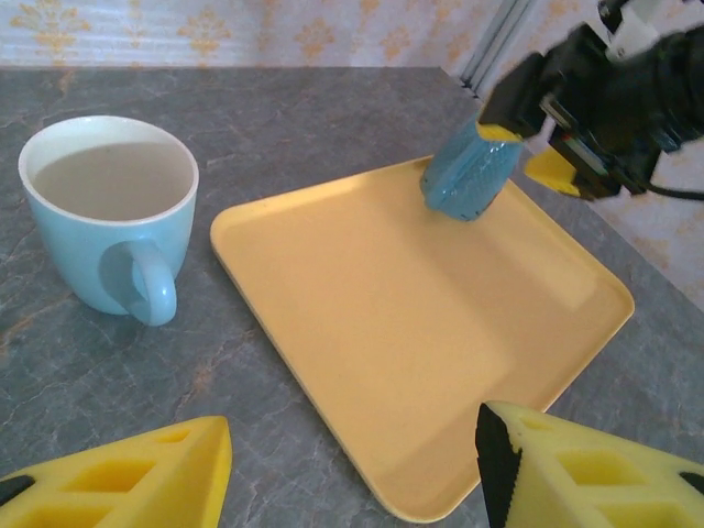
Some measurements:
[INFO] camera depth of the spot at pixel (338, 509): 0.254 m.
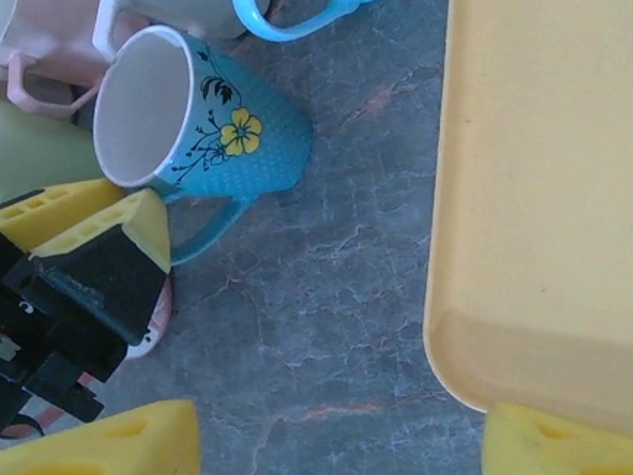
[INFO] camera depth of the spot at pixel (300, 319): 0.340 m.
